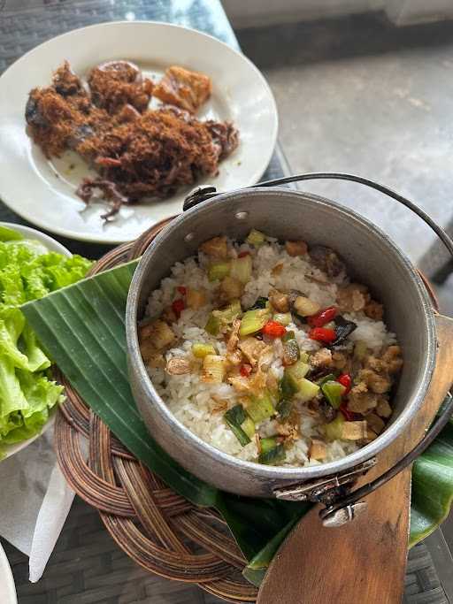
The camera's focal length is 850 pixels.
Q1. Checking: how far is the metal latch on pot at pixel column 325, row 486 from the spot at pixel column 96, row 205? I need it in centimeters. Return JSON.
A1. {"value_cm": 30.8}

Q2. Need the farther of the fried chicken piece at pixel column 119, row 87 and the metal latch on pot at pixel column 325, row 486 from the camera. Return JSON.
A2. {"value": "fried chicken piece"}

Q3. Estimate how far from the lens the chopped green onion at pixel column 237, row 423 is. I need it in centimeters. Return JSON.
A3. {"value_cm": 46.4}

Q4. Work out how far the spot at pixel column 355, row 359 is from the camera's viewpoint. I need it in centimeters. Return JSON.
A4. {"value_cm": 50.0}

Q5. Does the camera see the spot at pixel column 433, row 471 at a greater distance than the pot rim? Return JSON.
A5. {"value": true}

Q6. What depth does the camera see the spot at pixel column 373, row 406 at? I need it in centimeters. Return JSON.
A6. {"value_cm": 47.6}

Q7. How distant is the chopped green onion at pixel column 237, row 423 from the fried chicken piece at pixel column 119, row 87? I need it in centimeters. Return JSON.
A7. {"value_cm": 33.4}

